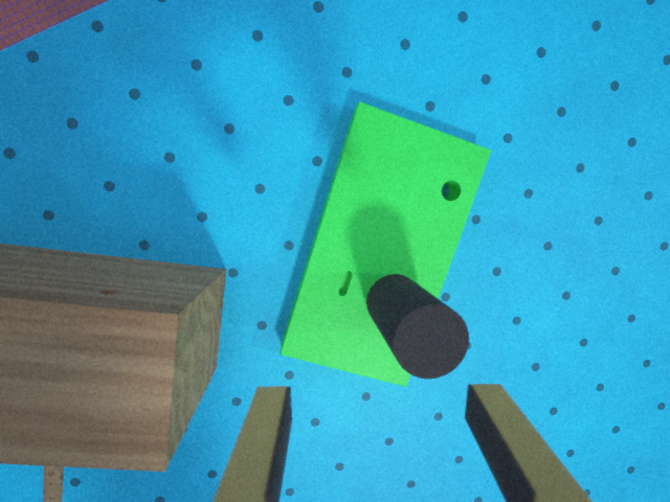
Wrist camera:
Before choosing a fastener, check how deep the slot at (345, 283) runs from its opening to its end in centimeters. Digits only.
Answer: 0.6
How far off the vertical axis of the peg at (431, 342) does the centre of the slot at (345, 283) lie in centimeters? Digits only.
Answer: 3.2
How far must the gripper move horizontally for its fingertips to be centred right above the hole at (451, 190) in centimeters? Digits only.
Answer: 9.1
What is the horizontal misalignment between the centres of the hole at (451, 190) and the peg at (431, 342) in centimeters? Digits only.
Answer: 7.4
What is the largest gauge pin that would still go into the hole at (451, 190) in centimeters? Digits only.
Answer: 1.2
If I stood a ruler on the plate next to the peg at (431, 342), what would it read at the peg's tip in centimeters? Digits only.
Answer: 6.3
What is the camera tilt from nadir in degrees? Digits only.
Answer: 10
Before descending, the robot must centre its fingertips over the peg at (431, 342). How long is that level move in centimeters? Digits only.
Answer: 3.5
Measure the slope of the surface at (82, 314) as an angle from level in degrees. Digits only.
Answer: 0
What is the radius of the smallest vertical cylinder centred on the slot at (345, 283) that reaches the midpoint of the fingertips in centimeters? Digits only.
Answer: 0.9
